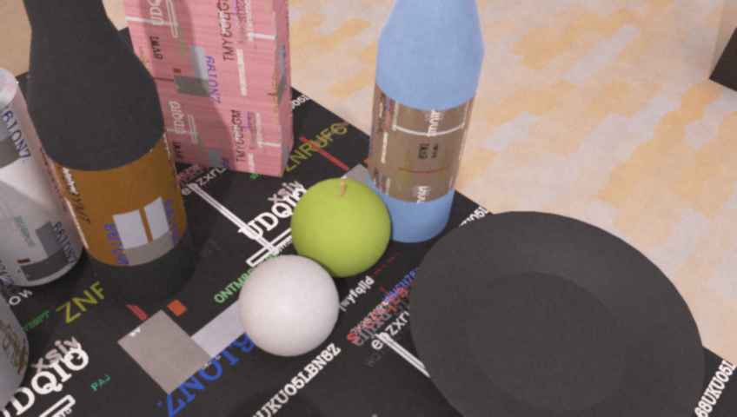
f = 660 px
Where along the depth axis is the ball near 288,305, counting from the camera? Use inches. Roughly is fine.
14

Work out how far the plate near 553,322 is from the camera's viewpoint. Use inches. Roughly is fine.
16

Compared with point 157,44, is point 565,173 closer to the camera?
no

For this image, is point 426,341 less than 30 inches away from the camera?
yes

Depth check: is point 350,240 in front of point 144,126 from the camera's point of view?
no

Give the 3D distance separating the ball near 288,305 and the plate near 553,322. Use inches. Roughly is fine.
7

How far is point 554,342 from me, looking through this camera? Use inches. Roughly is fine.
16

